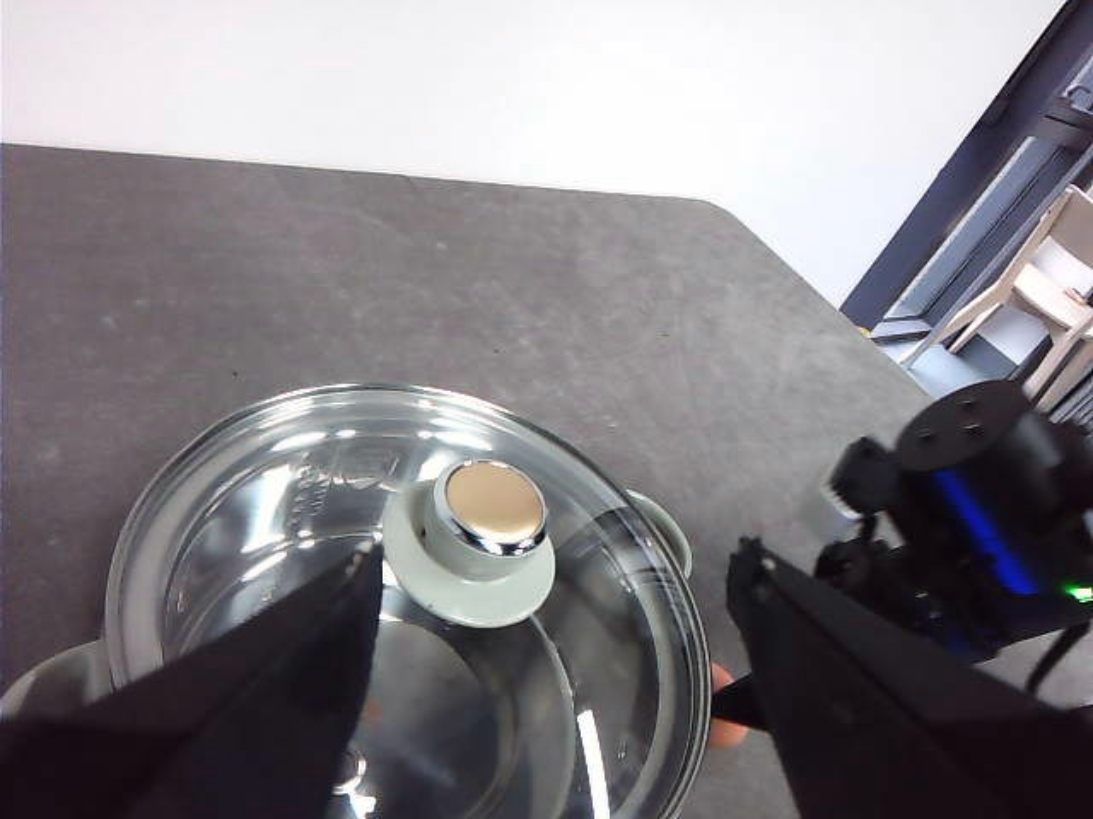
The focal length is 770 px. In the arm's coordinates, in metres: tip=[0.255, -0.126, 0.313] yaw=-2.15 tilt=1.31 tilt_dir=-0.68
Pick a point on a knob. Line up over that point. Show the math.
Knob: at (487, 521)
Going straight down, the gripper lands: below the image
Gap right in the image: about 0.010 m
Gap up in the image: about 0.116 m
Image right, in the arm's axes = (cos(yaw), sin(yaw)) = (cos(-2.15), sin(-2.15)) = (-0.547, -0.837)
Image up, in the arm's axes = (-sin(yaw), cos(yaw)) = (0.837, -0.547)
Move = gap right * image right + gap up * image up = 0.010 * (-0.547, -0.837) + 0.116 * (0.837, -0.547) = (0.092, -0.072) m
Target = tip + move = (0.255, -0.126) + (0.092, -0.072) = (0.347, -0.198) m
Length of the move = sqrt(0.092^2 + (-0.072)^2) = 0.117 m
Lined up before the move (within 0.02 m)? 0.117 >= 0.02, so no
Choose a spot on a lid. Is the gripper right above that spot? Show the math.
Lid: at (274, 546)
Going straight down, the gripper lands: below the image
Gap right in the image: about -0.062 m
Gap up in the image: about 0.155 m
Image right, in the arm's axes = (cos(yaw), sin(yaw)) = (cos(-2.15), sin(-2.15)) = (-0.547, -0.837)
Image up, in the arm's axes = (-sin(yaw), cos(yaw)) = (0.837, -0.547)
Move = gap right * image right + gap up * image up = -0.062 * (-0.547, -0.837) + 0.155 * (0.837, -0.547) = (0.164, -0.033) m
Target = tip + move = (0.255, -0.126) + (0.164, -0.033) = (0.419, -0.159) m
Length of the move = sqrt(0.164^2 + (-0.033)^2) = 0.167 m
Lined up (within 0.02 m)? 0.167 >= 0.02, so no
